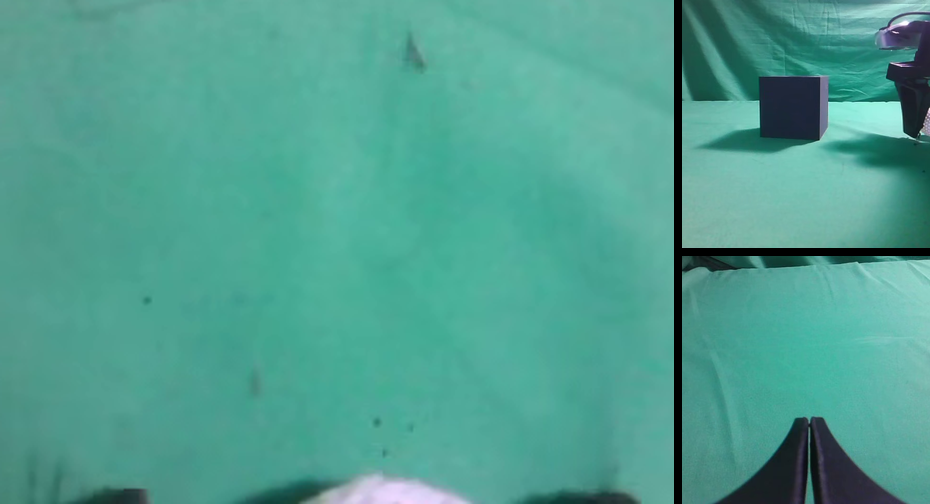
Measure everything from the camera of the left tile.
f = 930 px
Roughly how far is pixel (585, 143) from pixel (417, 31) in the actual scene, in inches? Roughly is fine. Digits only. 1
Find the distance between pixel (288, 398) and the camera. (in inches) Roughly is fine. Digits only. 5
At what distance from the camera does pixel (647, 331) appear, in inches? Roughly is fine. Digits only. 5
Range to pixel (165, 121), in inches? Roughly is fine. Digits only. 5
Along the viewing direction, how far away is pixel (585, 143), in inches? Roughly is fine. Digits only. 5
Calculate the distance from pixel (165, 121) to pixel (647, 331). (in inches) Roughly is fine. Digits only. 3
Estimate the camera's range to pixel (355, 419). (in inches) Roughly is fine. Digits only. 5
